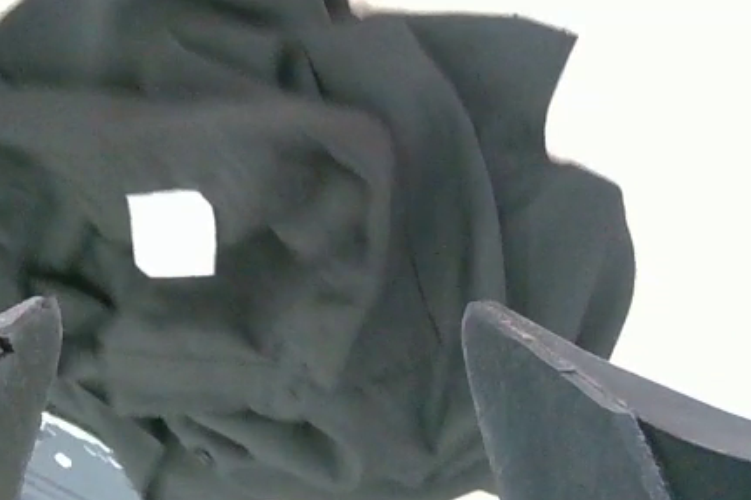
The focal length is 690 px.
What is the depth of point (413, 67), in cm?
30.6
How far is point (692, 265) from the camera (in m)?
0.330
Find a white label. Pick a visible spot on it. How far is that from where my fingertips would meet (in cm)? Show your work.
Where the fingertips would meet: at (261, 304), depth ≈ 14.9 cm
White label: at (171, 222), depth ≈ 28.6 cm
Ahead = object depth - fingertip depth = 28.6 - 14.9 = 13.7 cm
Right of the fingertips ≈ -4.1 cm
Down from the fingertips ≈ -1.6 cm
Straight-line distance = sqrt(ahead^2 + right^2 + down^2) = sqrt(13.7^2 + (-4.1)^2 + (-1.6)^2) = 14.4 cm
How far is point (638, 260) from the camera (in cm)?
33.6
